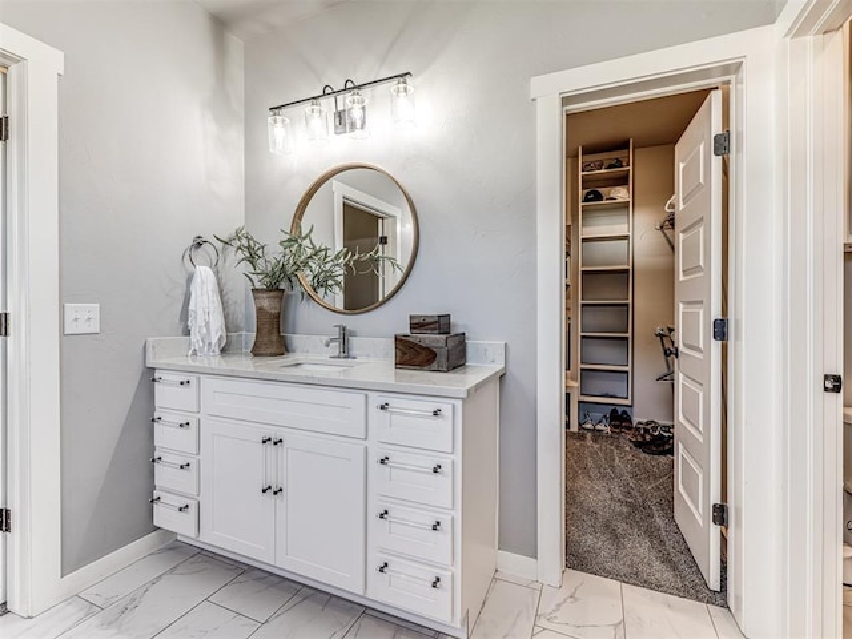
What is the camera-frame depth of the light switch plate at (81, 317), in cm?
174.0
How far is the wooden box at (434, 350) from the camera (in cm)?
174.0
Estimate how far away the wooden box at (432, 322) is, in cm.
181.8
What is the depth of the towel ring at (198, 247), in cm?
222.1
